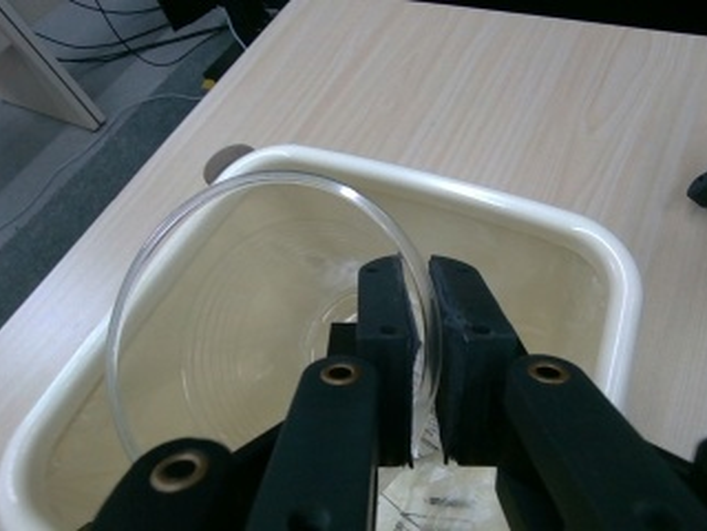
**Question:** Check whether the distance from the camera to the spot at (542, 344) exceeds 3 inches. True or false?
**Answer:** True.

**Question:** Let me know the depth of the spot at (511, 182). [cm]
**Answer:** Roughly 35.4 centimetres.

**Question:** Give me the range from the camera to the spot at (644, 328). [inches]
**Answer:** Roughly 11.1 inches.

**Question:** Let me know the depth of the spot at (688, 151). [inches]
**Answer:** Roughly 13.1 inches.

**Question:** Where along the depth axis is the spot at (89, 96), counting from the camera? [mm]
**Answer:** Roughly 1677 millimetres.

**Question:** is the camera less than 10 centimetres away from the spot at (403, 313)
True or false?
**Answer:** True.

